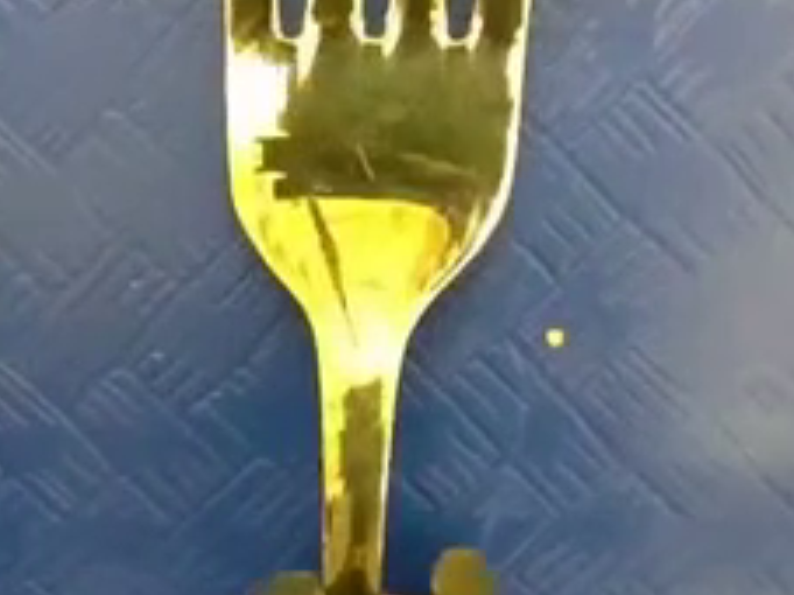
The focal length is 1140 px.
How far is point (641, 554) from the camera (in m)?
0.110
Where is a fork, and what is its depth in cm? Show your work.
Location: (369, 117)
Endpoints: (239, 213), (501, 213)
Span in the image = 501 − 239 = 262 px
Real span ≈ 2.3 cm
Distance from the camera = focal length × real span / span in the image = 1140 × 2.3 / 262 = 10.0 cm
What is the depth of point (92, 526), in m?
0.115
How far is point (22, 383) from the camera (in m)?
0.113
